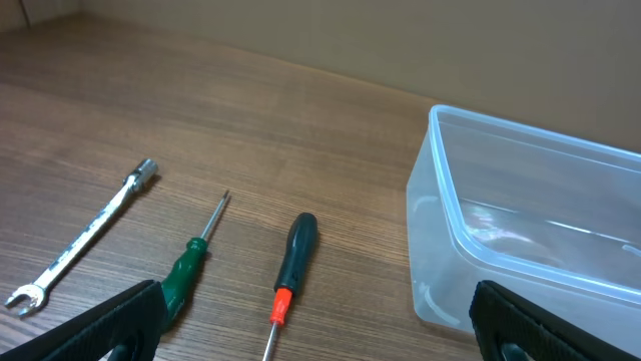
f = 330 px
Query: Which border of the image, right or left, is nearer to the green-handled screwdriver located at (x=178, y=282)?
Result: Left.
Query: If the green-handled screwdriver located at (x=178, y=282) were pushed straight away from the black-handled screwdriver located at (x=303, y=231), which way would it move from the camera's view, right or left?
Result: Left.
